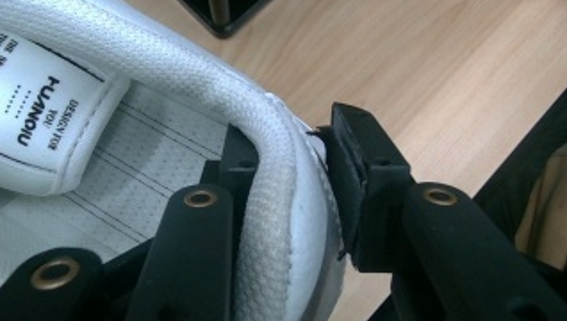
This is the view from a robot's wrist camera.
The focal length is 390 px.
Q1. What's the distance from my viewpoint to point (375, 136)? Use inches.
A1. 3.7

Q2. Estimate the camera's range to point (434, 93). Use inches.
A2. 13.7

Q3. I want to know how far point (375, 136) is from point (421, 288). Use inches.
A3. 1.4

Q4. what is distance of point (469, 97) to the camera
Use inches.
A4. 13.8

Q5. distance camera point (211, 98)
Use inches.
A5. 3.8

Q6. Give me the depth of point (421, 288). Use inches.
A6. 2.9

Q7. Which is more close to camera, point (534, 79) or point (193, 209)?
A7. point (193, 209)

